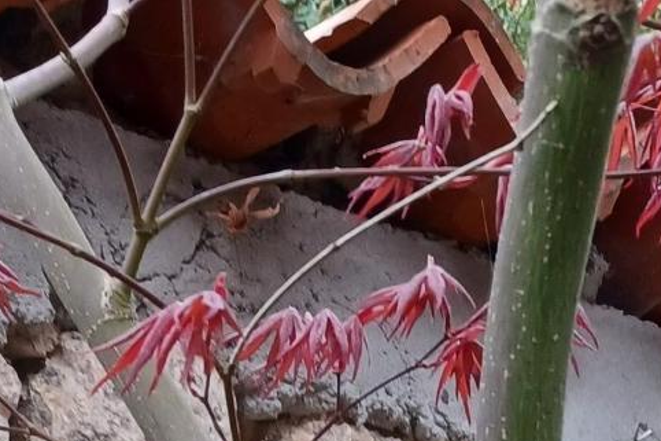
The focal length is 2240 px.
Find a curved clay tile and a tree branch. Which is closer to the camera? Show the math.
Curved clay tile: at (280, 48), depth ≈ 168.5 cm
Tree branch: at (169, 407), depth ≈ 145.4 cm
Depths: 145.4 < 168.5
Closer: tree branch
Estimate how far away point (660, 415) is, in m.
2.178
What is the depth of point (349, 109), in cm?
180.0
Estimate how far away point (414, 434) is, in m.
1.963
